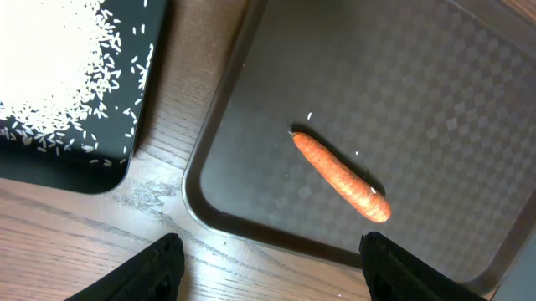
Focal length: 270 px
Q: How far must the arm move sideways so the gripper is aligned with the black tray near (126, 142), in centimetres?
A: 12.5 left
Q: Forward gap along the tool axis between gripper tips and the black tray near (126, 142), in centimetres? Number only.
A: 14.3
